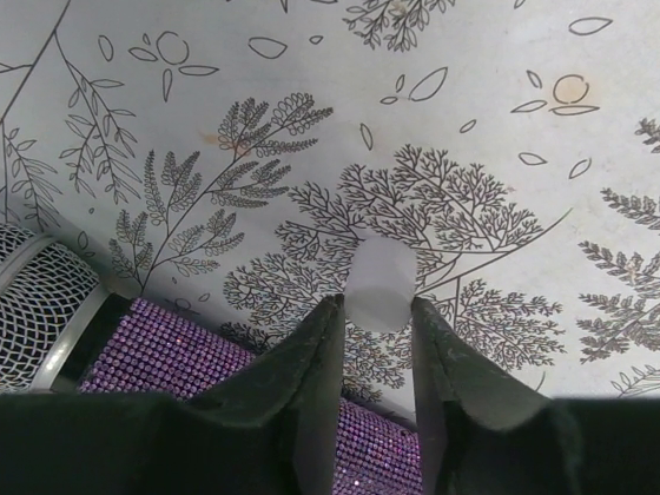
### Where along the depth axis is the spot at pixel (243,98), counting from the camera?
0.131 metres

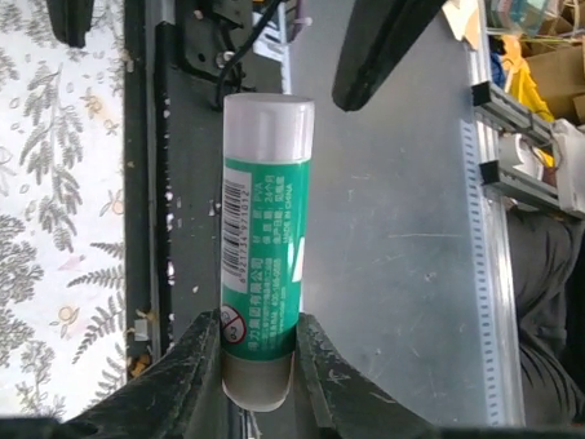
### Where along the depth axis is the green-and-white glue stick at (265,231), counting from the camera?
0.120 metres

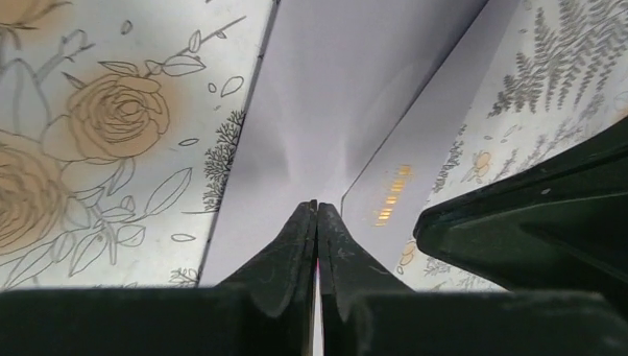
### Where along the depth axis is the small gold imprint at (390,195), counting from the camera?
0.211 metres

